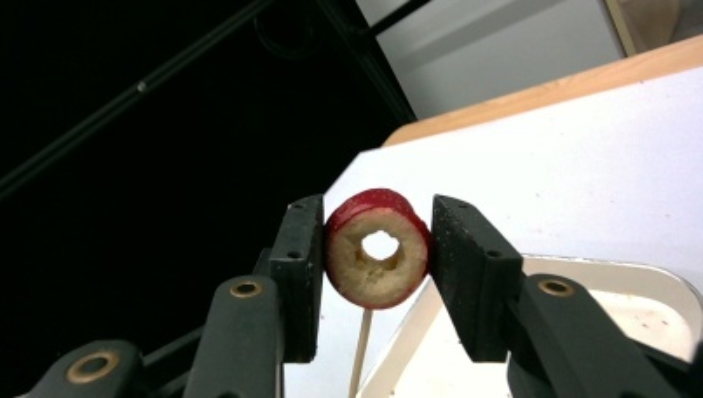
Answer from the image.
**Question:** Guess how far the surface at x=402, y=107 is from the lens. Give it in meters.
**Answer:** 1.507

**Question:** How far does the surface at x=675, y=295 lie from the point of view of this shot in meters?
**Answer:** 0.174

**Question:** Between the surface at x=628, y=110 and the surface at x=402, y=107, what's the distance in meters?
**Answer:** 1.233

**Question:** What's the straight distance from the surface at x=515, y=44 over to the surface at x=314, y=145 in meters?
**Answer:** 0.848

